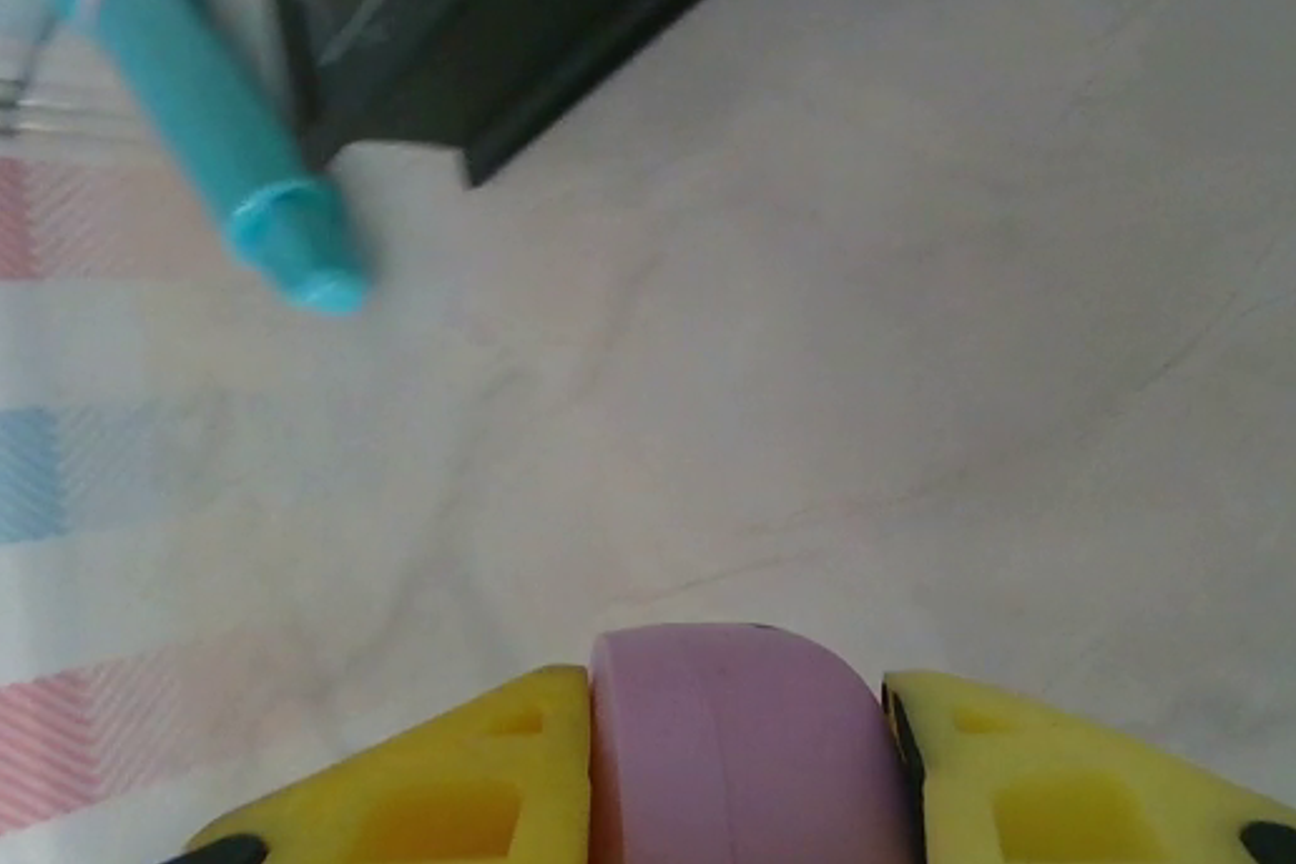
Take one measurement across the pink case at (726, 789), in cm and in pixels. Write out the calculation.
Physical size ≈ 2.1 cm
Endpoints: (594, 789), (902, 789)
Size in the image = 902 - 594 = 308 px
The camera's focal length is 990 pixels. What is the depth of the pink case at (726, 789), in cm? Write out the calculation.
Depth = focal length · physical size / size in the image = 990 · 2.1 / 308 = 6.8 cm
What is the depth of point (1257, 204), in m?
0.117
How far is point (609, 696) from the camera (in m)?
0.075
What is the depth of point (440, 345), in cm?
25.6
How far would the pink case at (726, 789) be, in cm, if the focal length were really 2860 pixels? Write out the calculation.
Depth = focal length · physical size / size in the image = 2860 · 2.1 / 308 = 19.5 cm
